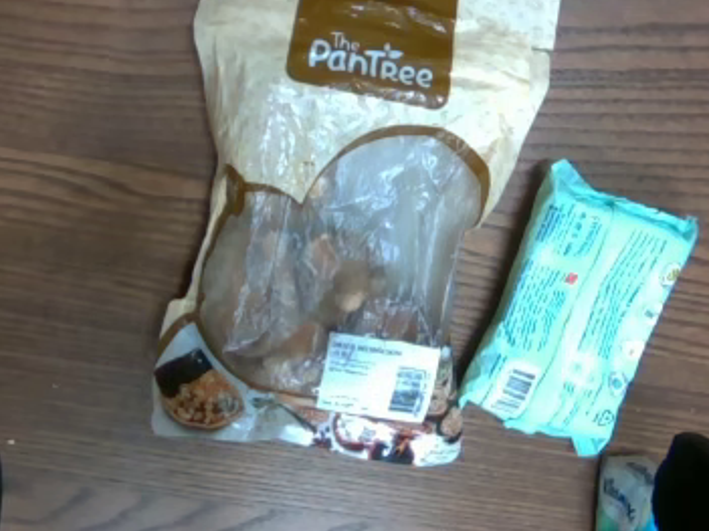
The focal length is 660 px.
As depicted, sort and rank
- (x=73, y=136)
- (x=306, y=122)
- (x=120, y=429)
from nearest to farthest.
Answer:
1. (x=306, y=122)
2. (x=73, y=136)
3. (x=120, y=429)

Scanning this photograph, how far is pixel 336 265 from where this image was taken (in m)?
0.289

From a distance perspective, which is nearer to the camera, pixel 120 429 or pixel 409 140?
pixel 409 140

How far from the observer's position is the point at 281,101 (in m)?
0.271

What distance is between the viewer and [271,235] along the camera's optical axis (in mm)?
283

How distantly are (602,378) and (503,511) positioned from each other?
9.0 centimetres

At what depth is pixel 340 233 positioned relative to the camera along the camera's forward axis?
0.287 metres

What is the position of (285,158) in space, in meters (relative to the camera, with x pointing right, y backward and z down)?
(-0.030, -0.276, -0.046)

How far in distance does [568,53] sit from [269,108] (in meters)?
0.148

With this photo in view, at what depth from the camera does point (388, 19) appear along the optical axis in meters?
0.284

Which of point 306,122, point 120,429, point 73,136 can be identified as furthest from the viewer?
point 120,429

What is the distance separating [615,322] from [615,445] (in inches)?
3.06

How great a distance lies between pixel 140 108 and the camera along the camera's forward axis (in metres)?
0.298

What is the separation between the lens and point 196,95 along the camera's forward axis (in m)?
0.300

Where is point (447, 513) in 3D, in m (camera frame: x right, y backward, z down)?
(0.047, -0.347, 0.128)

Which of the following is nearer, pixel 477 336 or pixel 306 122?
pixel 306 122

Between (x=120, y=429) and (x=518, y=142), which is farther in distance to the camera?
(x=120, y=429)

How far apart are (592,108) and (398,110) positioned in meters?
0.104

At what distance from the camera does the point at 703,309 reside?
34.3 centimetres

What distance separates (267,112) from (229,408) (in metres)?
0.135

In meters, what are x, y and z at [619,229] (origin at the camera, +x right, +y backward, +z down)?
(0.117, -0.299, -0.016)

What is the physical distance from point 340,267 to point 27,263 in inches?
5.95

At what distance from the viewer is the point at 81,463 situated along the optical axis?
323 millimetres
